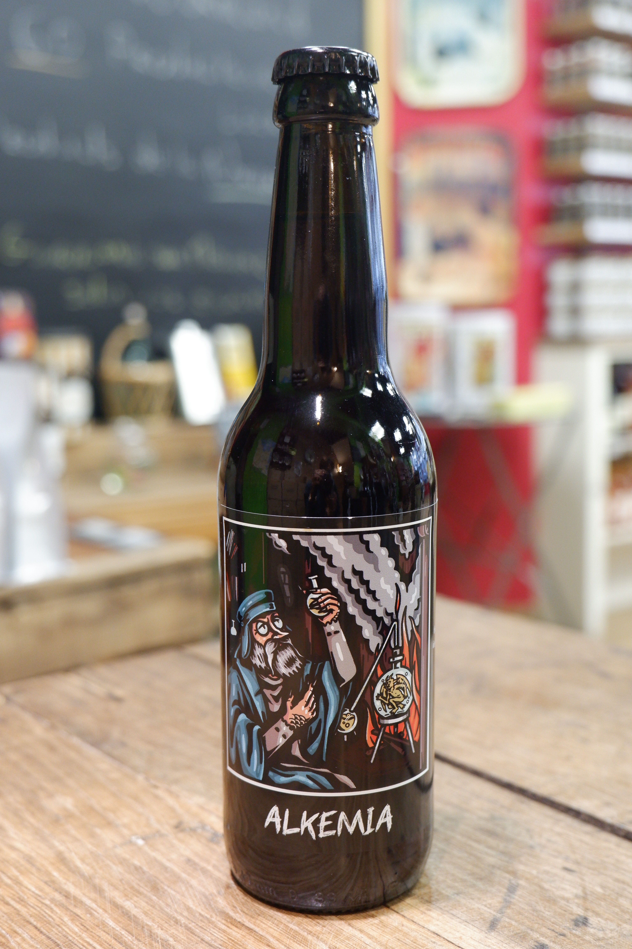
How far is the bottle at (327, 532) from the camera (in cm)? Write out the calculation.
Endpoints: (327, 48), (327, 908)
Actual size ≈ 24.5 cm
Apparent size = 908 − 48 = 860 px
Focal length ≈ 1110 px
Depth = focal length × actual size ÷ apparent size = 1110 × 24.5 ÷ 860 = 31.6 cm
